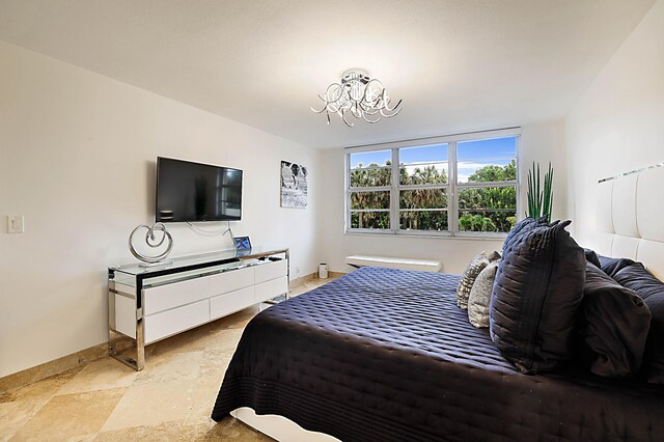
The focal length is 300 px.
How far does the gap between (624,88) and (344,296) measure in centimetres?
247

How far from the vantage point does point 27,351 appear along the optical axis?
7.24 ft

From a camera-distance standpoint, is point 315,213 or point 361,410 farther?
point 315,213

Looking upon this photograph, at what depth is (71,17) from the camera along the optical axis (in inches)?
72.5

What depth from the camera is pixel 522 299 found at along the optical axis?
1168mm

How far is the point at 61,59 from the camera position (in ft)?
7.69

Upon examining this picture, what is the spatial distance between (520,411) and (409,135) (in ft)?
13.7

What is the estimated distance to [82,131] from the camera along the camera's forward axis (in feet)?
8.20

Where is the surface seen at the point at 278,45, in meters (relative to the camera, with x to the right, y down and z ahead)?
(-0.38, -1.26, 2.13)

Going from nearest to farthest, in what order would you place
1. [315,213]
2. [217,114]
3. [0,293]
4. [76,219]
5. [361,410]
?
[361,410] < [0,293] < [76,219] < [217,114] < [315,213]

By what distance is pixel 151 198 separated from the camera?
3010mm

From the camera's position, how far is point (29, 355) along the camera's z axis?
2217mm

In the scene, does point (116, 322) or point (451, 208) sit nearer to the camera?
point (116, 322)

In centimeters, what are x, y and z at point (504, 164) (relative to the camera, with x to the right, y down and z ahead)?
(257, -84, 445)

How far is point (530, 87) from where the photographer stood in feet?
9.52

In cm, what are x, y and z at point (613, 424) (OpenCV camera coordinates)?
(90, 65, 95)

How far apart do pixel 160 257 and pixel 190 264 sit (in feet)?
0.97

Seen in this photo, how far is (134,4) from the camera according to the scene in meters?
1.73

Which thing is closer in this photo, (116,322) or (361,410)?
(361,410)

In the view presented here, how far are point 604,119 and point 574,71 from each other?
0.49 m

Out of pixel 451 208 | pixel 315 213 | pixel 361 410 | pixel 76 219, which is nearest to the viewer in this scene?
pixel 361 410

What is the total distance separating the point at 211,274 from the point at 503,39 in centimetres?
311

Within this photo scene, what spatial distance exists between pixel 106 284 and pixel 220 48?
2.22 metres
